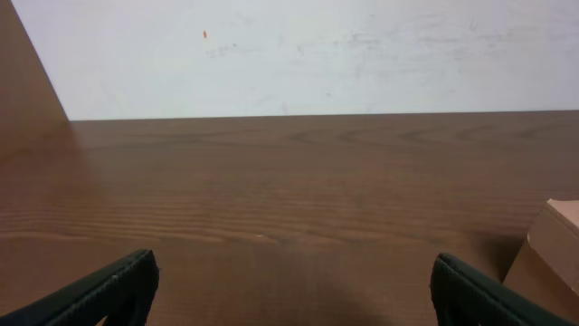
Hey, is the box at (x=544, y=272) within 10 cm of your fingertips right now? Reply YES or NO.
NO
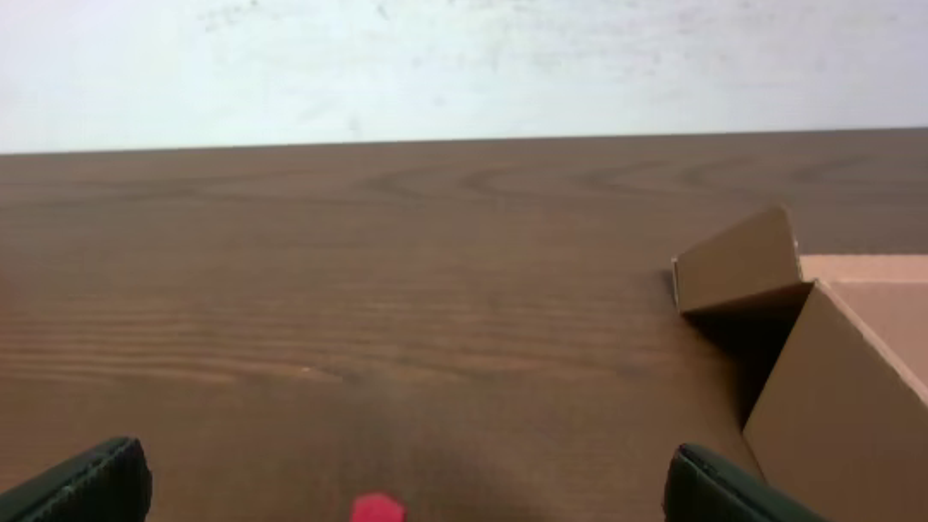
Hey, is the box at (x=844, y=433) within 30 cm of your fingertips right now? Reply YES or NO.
YES
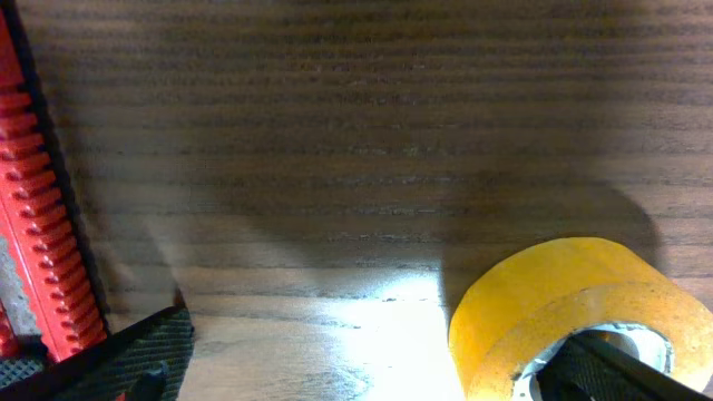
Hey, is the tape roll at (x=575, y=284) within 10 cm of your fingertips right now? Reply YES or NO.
YES
